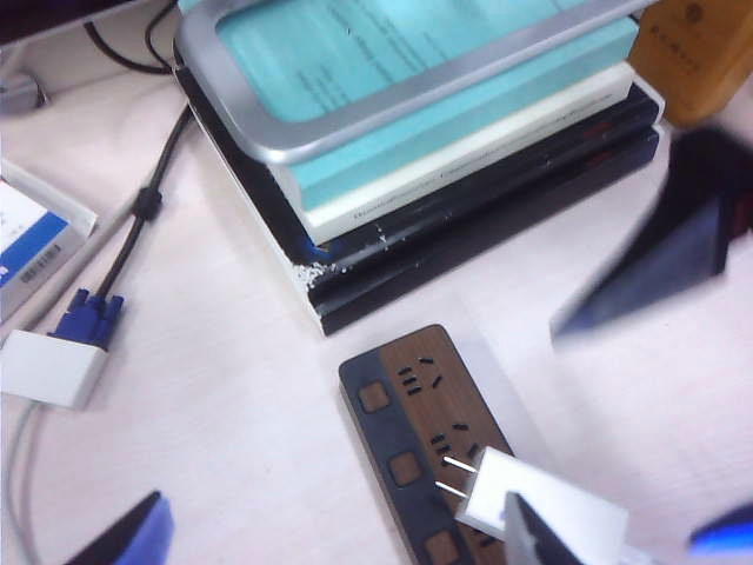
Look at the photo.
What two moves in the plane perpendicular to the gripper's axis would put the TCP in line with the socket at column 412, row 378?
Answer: right by 2.2 centimetres, down by 11.7 centimetres
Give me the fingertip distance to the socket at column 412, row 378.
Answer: 21.5 centimetres
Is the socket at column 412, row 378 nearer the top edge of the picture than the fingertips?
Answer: yes
